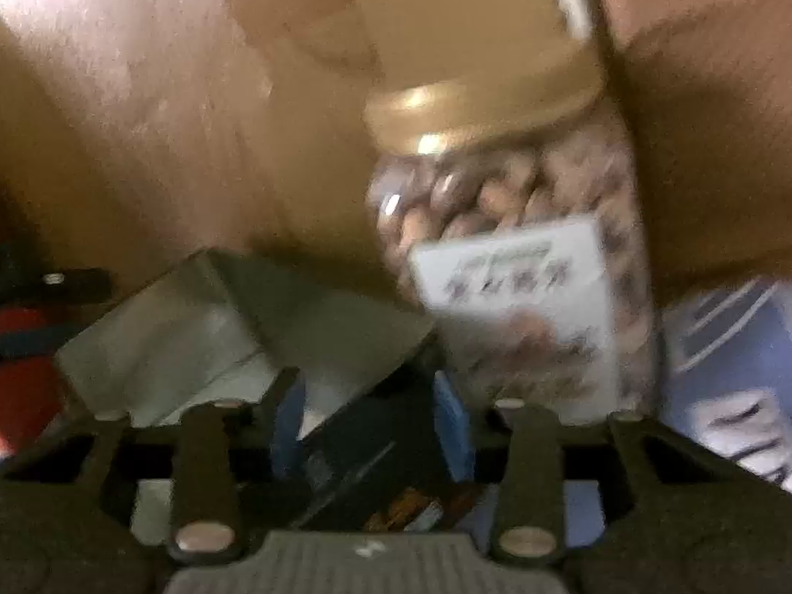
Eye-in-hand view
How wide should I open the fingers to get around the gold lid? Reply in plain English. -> Around 0.9 inches, I'd say.
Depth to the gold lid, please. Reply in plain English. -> Estimated at 7.1 inches.
